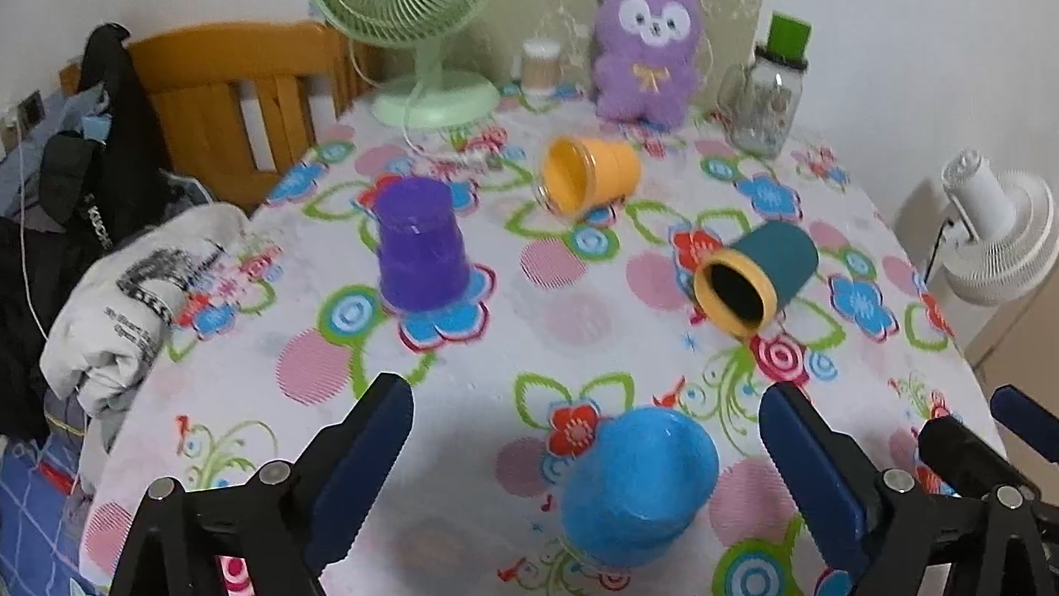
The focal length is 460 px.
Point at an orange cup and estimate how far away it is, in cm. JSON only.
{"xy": [572, 181], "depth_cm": 42.6}
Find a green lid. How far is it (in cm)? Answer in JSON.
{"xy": [790, 33], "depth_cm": 46.5}
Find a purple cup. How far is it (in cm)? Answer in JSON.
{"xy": [420, 254], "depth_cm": 28.1}
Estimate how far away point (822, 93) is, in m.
0.645
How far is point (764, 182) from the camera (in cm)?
51.8
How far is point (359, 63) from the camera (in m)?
0.577
